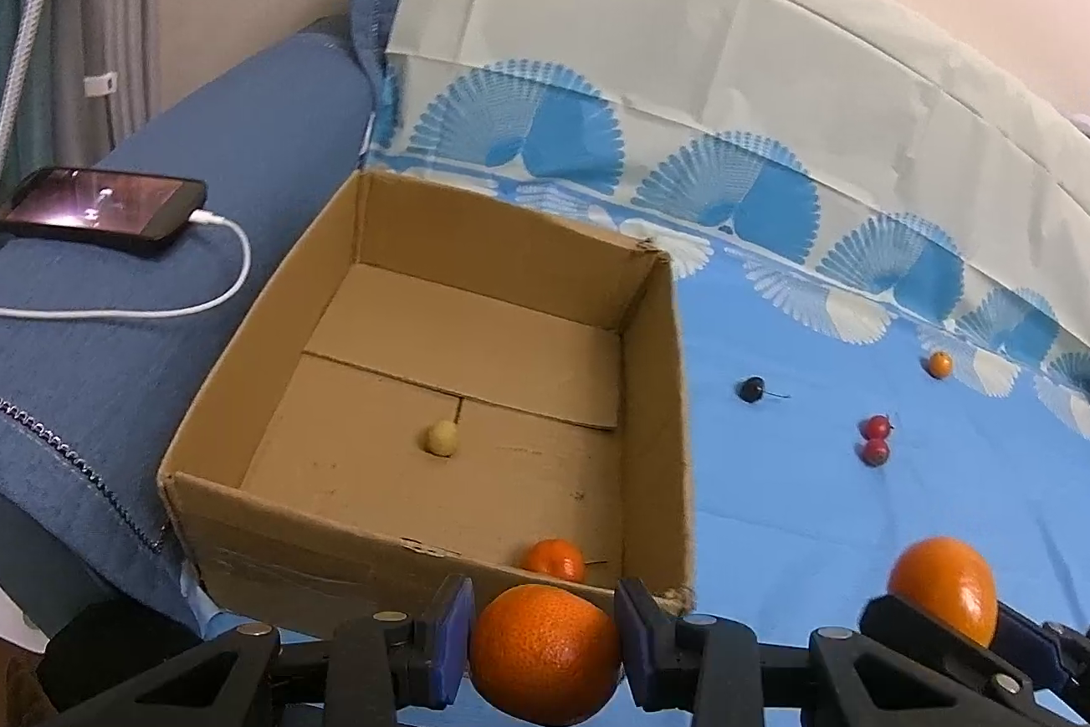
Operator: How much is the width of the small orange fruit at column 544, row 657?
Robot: Measured across, the small orange fruit at column 544, row 657 comes to 32 millimeters.
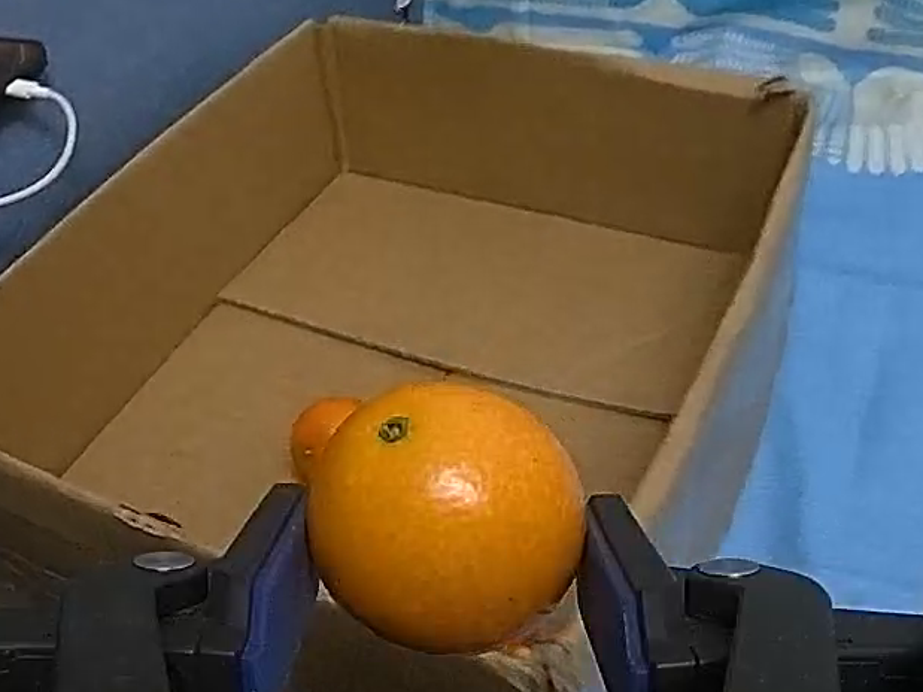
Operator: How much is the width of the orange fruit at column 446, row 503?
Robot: Measured across, the orange fruit at column 446, row 503 comes to 33 millimeters.
